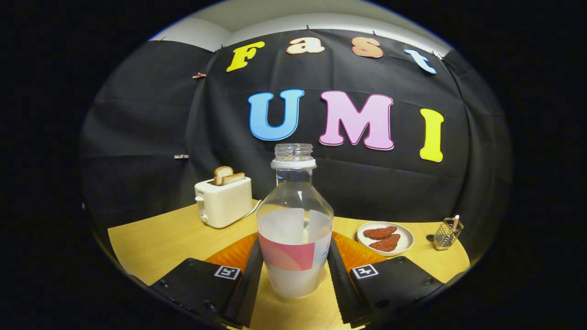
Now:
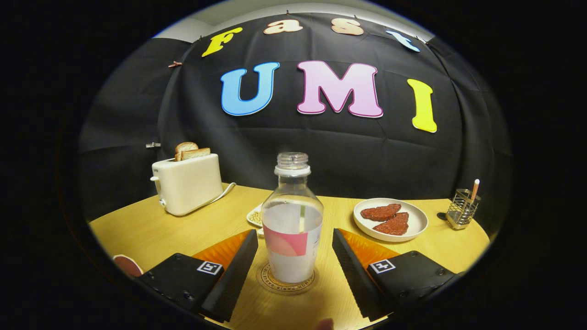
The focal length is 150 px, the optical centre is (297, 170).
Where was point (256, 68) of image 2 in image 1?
[282, 94]
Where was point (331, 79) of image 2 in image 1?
[350, 111]
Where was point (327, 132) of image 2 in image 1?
[344, 162]
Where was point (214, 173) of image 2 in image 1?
[248, 194]
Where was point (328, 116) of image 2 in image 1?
[345, 148]
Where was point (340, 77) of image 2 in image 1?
[359, 109]
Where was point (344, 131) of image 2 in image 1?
[358, 162]
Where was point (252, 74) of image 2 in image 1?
[279, 100]
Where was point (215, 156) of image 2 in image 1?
[249, 179]
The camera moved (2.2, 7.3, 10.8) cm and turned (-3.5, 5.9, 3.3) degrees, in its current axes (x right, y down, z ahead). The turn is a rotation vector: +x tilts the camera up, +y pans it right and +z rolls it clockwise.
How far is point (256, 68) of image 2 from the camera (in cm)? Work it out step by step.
Match in image 1: (282, 94)
Lens distortion: too large to triangulate
Estimated depth ≈ 52.6 cm
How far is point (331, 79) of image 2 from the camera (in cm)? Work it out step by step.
Match in image 1: (350, 111)
Lens distortion: too large to triangulate
Estimated depth ≈ 48.2 cm
